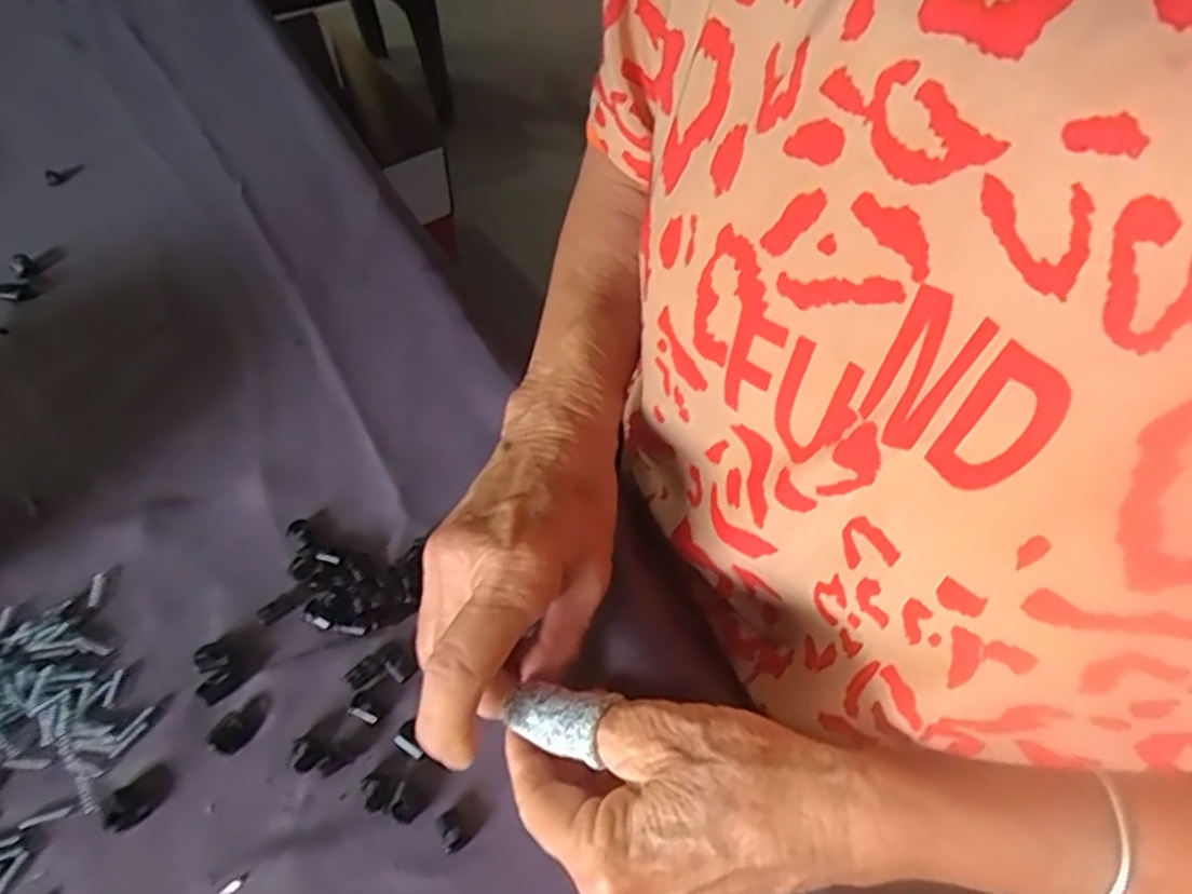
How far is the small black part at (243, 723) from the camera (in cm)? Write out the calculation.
Opposite edges: (213, 749), (270, 698)
Physical span ≈ 3.1 cm
Span in the image = √((270 − 213)² + (749 − 698)²) = 76 px
Focal length ≈ 730 px
Depth = focal length × physical span / span in the image = 730 × 3.1 / 76 = 29.8 cm
